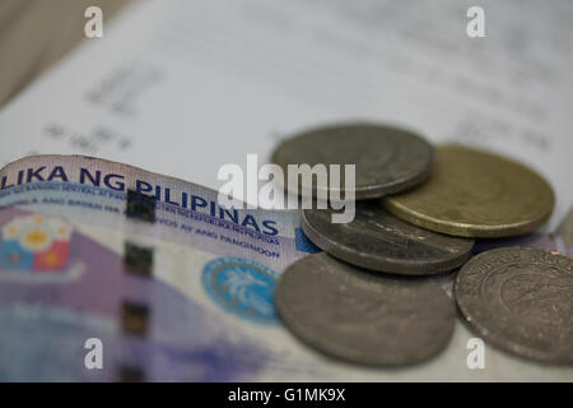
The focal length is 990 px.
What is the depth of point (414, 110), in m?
0.185
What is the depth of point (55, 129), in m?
0.159
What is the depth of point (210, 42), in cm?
19.0
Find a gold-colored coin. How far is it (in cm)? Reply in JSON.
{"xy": [476, 195], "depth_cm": 15.3}
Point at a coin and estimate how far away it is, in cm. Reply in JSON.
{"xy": [363, 313], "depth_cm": 13.2}
